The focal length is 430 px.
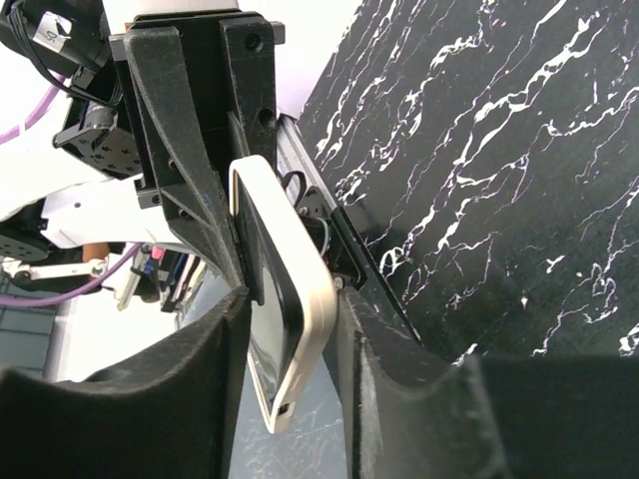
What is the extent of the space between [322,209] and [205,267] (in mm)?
418

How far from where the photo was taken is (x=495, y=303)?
1.112ft

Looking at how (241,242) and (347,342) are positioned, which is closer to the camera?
(347,342)

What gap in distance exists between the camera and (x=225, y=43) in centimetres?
18.5

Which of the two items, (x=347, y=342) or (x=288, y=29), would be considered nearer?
(x=347, y=342)

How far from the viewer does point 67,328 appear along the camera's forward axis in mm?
2423

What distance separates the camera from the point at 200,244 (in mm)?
221

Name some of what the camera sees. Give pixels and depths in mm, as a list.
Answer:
- small white tag (50, 30): 229 mm

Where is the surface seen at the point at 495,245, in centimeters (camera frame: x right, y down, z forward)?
(14.3, 0.5, 35.3)

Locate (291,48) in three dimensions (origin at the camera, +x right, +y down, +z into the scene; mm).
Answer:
(-45, -303, 687)

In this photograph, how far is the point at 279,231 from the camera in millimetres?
137

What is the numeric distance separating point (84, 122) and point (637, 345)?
39.1 cm

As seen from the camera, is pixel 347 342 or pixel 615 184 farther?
pixel 615 184

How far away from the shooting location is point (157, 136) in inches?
7.97

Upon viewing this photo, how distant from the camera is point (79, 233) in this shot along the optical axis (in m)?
0.469

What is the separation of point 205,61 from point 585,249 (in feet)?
0.875

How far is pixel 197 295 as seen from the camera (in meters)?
0.957

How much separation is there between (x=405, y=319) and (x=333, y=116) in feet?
1.110
